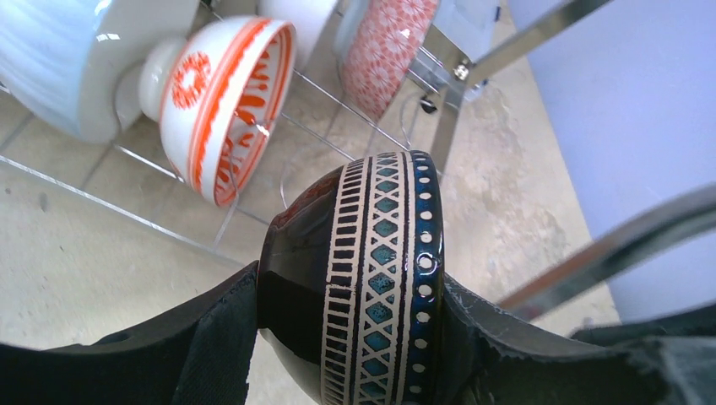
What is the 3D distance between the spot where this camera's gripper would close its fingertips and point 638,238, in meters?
0.130

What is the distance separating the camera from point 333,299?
0.105 metres

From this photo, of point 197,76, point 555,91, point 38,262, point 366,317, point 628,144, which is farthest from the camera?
point 555,91

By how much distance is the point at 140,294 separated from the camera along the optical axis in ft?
0.785

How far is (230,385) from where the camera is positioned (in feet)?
0.345

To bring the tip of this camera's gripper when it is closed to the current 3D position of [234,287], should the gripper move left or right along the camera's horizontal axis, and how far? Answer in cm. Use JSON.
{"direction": "left", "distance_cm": 3.2}

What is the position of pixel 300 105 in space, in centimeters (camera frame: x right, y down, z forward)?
(-5.9, -9.4, 33.7)

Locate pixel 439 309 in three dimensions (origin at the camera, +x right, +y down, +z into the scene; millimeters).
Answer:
(21, 29, 102)

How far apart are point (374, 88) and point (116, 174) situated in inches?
7.42

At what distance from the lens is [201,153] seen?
170 millimetres

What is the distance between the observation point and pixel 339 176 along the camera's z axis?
0.426 feet

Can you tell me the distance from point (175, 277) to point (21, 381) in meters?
0.229

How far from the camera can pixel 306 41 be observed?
0.782 feet

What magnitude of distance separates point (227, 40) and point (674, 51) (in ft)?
1.842

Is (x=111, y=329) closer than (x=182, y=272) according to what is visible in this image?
Yes

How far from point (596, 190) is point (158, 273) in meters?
0.607

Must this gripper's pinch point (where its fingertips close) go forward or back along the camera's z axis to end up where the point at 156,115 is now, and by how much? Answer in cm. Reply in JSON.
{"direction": "forward", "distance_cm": 4.4}

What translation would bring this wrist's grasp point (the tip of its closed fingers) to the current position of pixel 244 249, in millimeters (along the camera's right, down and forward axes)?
(-85, 9, 133)

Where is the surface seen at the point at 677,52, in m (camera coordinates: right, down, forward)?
(0.401, -0.196, 0.459)

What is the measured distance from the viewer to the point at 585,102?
0.552 meters

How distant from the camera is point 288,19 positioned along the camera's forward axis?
23.2cm

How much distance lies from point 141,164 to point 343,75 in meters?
0.161

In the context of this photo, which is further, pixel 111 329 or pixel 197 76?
pixel 111 329

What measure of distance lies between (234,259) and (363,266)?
19.9cm

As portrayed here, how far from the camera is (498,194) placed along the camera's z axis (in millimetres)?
466

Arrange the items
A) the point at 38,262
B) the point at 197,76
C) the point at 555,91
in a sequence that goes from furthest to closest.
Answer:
the point at 555,91 > the point at 38,262 > the point at 197,76

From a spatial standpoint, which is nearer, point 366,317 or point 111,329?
point 366,317
